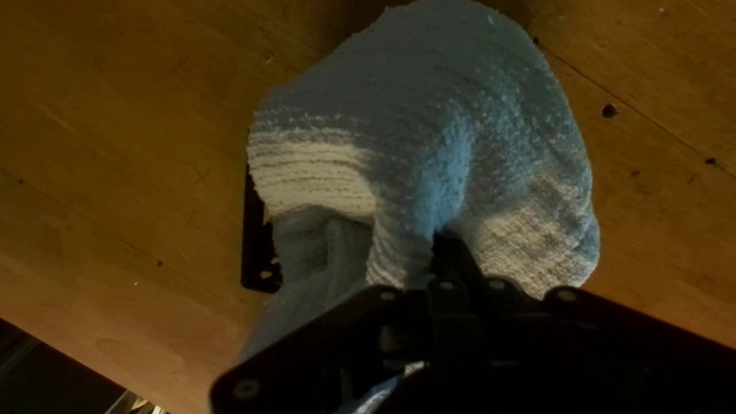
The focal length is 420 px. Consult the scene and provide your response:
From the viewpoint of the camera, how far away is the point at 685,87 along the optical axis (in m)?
0.27

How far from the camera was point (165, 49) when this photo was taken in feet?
1.01

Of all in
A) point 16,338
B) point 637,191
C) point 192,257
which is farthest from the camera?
point 16,338

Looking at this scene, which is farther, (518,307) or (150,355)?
(150,355)

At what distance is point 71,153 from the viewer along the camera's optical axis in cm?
34.5

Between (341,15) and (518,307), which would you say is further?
(341,15)

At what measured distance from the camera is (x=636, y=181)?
29.4 centimetres

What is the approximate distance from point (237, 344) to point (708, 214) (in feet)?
1.28

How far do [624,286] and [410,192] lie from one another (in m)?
0.26

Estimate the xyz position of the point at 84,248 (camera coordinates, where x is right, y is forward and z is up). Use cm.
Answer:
(-25.3, 37.5, -3.5)

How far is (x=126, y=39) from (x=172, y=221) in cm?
14.2

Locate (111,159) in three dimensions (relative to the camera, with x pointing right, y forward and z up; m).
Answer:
(-0.208, 0.343, 0.040)

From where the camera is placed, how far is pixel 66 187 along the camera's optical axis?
1.171 ft

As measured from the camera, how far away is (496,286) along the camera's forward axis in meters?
0.13

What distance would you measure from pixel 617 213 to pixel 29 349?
106.6 cm

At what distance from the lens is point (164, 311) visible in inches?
15.22

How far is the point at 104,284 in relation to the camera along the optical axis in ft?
1.27

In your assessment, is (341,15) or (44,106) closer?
(341,15)

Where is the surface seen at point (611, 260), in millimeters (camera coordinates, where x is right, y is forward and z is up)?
(182, 316, -38)

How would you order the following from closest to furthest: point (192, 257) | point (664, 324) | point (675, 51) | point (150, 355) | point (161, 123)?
point (664, 324) → point (675, 51) → point (161, 123) → point (192, 257) → point (150, 355)

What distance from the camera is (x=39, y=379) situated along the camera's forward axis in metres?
0.86

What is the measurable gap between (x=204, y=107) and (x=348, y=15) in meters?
0.13

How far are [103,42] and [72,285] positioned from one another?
22.3cm
